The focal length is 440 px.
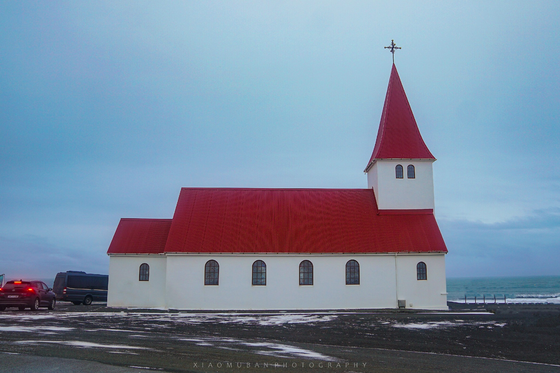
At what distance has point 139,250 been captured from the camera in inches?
1120

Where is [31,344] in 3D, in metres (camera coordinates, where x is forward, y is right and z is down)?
(11.63, -6.59, 4.20)

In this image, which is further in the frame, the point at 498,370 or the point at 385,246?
the point at 385,246

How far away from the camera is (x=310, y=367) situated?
31.3 feet

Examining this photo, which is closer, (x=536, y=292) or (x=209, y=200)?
(x=209, y=200)

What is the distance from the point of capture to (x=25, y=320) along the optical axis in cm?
1781

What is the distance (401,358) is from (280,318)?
10503 mm

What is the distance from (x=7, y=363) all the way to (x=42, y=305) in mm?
16603

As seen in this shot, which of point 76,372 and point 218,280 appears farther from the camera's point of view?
point 218,280

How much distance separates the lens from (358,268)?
26.9 metres

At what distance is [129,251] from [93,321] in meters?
10.2

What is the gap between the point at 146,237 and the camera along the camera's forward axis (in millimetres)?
29547

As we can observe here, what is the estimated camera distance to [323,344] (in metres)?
13.1

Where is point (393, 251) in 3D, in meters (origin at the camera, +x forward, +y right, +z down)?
(26.84, 6.91, 3.98)

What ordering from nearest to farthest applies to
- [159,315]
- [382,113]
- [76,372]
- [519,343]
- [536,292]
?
1. [76,372]
2. [519,343]
3. [159,315]
4. [382,113]
5. [536,292]

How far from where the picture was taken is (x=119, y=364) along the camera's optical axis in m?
9.23

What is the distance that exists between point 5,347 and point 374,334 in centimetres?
1115

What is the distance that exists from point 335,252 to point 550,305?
54.2 ft

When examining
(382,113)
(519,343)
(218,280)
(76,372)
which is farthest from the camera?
(382,113)

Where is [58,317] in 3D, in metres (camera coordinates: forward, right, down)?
(19.66, -9.92, 5.87)

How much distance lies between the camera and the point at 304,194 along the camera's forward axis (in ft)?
103

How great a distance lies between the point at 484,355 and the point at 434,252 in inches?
614

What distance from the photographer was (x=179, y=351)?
11172 millimetres
